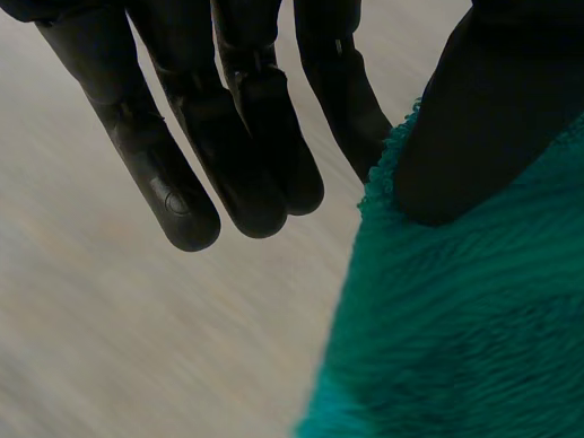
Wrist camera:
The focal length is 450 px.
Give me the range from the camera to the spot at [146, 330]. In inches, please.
21.5 in
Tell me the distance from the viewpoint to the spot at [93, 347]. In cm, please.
54.0 cm
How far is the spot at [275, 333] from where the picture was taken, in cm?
55.9 cm
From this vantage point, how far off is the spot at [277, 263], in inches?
22.4 in
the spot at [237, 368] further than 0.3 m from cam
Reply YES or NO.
YES
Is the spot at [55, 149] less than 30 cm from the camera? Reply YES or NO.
NO
